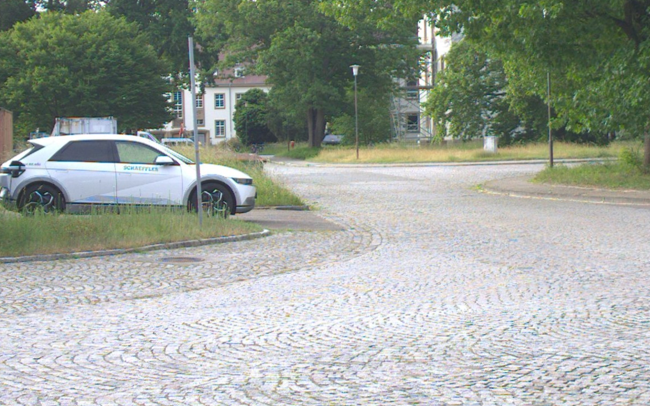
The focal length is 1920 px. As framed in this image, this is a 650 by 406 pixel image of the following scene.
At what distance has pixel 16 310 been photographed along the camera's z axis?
63.3ft

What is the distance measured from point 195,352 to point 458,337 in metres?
2.07

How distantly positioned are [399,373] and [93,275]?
11.4m

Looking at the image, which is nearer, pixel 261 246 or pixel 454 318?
pixel 454 318

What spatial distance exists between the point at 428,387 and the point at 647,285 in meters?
7.57

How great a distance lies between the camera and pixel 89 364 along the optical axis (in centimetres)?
1311

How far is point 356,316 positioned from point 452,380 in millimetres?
3632

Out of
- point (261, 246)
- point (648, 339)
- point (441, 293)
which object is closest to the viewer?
point (648, 339)

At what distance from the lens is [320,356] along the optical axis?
43.9ft

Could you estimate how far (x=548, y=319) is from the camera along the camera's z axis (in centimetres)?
1559

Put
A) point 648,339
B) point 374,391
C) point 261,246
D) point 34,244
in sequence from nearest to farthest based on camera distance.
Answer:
point 374,391 < point 648,339 < point 34,244 < point 261,246

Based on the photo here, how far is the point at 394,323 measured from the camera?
1544 centimetres

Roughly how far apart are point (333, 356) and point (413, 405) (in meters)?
2.13

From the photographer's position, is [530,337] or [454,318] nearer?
[530,337]

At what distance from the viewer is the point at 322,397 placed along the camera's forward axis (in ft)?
37.7

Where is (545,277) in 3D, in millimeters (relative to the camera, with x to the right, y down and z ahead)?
(2303, 775, 20007)

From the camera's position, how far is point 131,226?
93.3ft

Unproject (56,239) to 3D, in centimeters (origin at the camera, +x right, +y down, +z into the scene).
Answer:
(-367, 49, 2618)

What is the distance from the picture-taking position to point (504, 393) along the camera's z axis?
1161 centimetres

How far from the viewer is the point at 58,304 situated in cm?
1990

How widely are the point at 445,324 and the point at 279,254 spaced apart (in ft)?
36.5

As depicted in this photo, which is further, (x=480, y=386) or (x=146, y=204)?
(x=146, y=204)

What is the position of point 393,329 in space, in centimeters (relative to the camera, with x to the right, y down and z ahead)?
(53, 98, 1496)
